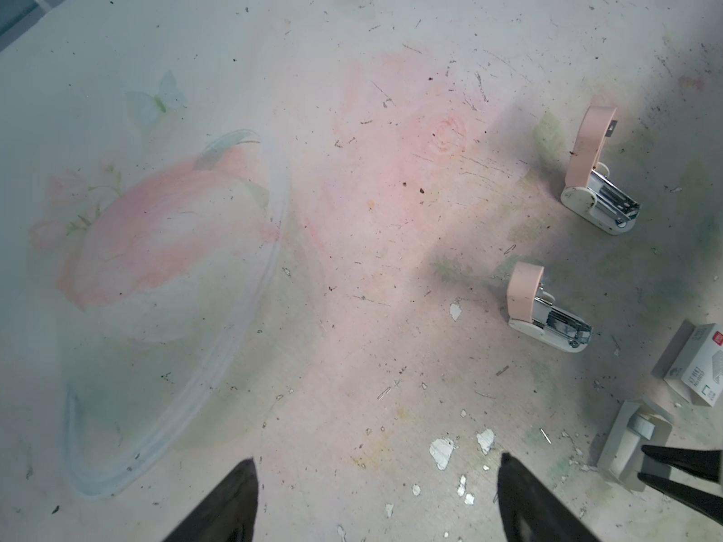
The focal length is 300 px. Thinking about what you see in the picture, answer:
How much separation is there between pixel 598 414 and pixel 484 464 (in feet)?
0.330

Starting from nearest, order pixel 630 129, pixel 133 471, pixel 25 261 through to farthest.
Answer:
pixel 133 471, pixel 25 261, pixel 630 129

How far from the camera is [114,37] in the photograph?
0.277 m

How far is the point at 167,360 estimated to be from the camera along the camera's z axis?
0.226 metres

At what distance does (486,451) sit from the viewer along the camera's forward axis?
21.9cm

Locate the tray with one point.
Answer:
(625, 441)

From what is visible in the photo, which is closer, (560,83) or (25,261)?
(25,261)

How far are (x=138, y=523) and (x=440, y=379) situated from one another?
23.1cm

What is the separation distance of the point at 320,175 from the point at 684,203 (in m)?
0.325

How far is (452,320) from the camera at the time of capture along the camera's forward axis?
0.777 feet

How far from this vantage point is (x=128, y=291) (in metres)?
0.235

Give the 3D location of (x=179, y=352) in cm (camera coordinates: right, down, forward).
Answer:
(-13.3, 5.6, 22.7)

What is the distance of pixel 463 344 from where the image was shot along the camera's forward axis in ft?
0.766

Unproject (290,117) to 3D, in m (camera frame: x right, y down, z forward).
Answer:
(-0.059, -0.118, 0.267)

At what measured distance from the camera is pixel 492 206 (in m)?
0.257

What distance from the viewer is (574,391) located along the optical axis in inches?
9.02

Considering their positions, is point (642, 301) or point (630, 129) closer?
point (642, 301)

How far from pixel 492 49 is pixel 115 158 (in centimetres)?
33.0
